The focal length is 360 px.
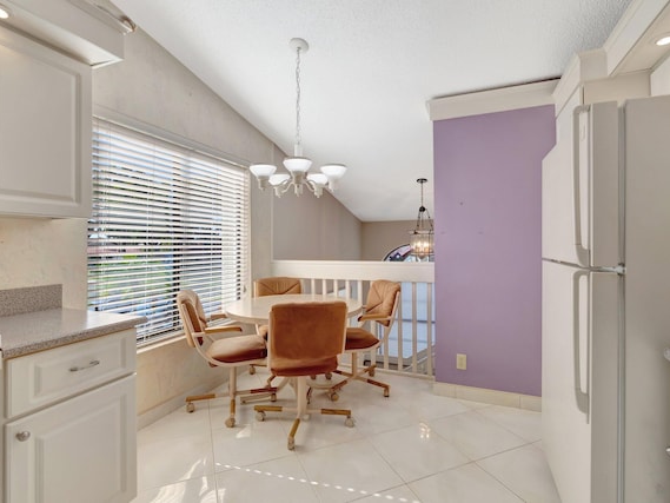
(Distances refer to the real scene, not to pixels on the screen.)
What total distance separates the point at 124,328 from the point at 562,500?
2034 millimetres

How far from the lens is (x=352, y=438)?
222 centimetres

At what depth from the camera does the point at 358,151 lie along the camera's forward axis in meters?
3.98

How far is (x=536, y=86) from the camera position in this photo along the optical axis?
8.36ft

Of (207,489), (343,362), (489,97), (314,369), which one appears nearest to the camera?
(207,489)

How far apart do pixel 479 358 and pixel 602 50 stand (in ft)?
7.06

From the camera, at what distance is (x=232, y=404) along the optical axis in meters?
2.46

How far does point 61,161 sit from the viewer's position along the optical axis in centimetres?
159

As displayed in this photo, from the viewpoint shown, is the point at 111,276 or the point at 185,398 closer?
the point at 111,276

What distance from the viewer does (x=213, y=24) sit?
2342 millimetres

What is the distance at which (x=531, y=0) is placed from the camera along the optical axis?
1.90 meters

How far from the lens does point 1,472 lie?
1115mm

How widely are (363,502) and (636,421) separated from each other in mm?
1171

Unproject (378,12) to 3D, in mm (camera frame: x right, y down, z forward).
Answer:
(255, -1400, 2084)

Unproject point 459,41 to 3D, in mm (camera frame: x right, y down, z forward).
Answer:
(786, -1319, 2241)

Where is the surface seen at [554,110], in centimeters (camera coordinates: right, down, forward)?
(159, -102, 258)

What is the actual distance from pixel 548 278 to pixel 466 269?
1008 mm

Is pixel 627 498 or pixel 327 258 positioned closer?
pixel 627 498

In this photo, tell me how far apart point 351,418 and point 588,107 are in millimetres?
2143

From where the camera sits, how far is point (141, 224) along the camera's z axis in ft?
8.11

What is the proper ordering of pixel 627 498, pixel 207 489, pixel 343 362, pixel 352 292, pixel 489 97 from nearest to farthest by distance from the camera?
1. pixel 627 498
2. pixel 207 489
3. pixel 489 97
4. pixel 343 362
5. pixel 352 292

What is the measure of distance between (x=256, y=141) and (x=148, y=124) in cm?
131

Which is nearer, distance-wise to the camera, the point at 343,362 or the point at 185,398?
the point at 185,398
